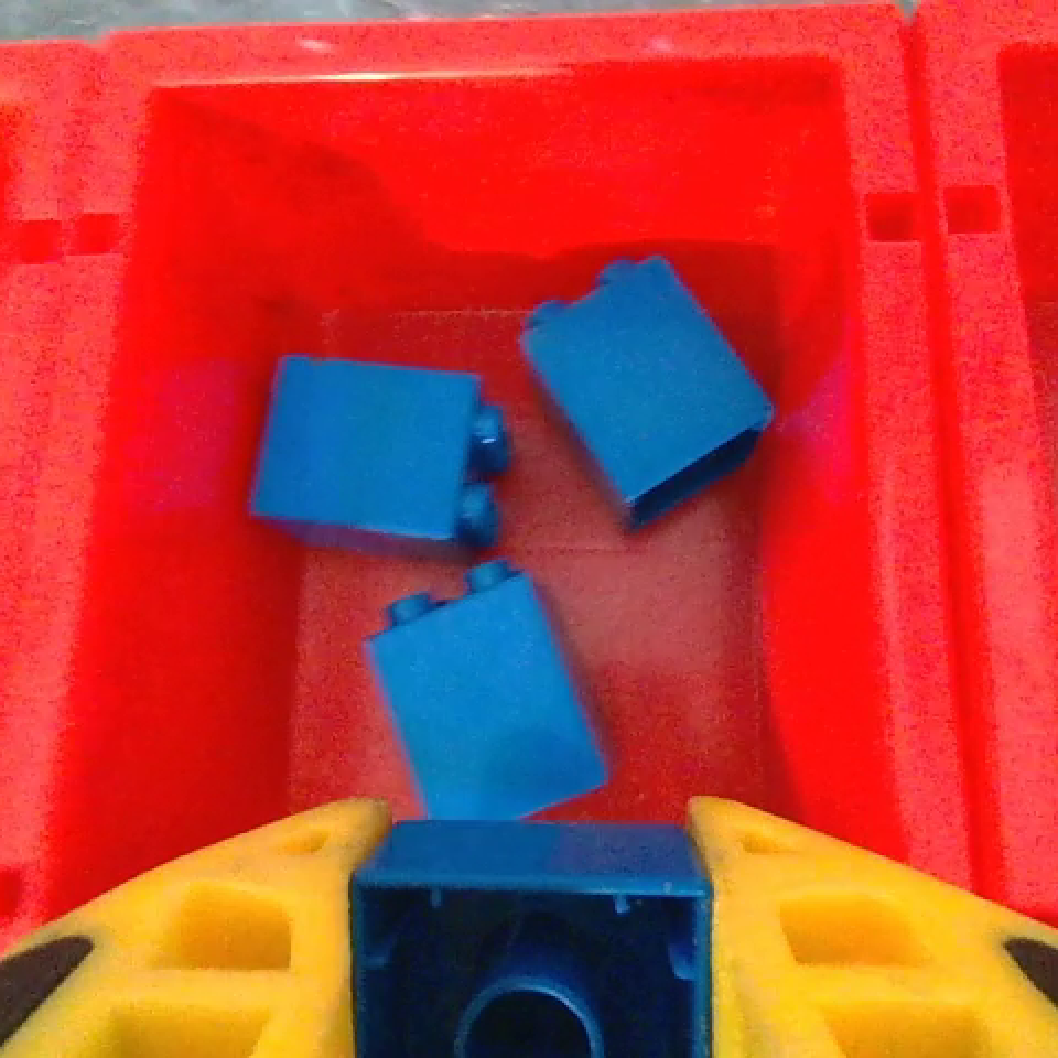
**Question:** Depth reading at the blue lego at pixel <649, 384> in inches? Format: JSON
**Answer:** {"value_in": 6.2}

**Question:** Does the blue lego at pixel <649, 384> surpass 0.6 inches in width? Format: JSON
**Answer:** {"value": true}

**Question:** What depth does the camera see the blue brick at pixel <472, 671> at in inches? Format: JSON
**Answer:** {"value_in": 5.8}

